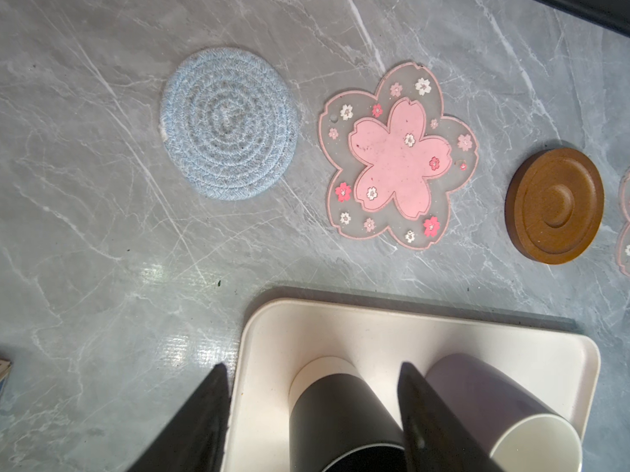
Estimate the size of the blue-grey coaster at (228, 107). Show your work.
Physical size ≈ 10.3 cm
Edge pixels: (175, 162), (283, 81)
Apparent size = √((283 - 175)² + (162 - 81)²) = 135 px
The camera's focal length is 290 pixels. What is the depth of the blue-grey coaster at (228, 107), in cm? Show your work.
Depth = focal length × physical size / apparent size = 290 × 10.3 / 135 = 22.1 cm
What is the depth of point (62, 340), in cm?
22.1
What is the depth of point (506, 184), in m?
0.287
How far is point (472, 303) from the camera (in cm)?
29.1
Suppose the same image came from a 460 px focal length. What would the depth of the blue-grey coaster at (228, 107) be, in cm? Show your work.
Depth = focal length × physical size / apparent size = 460 × 10.3 / 135 = 35.1 cm
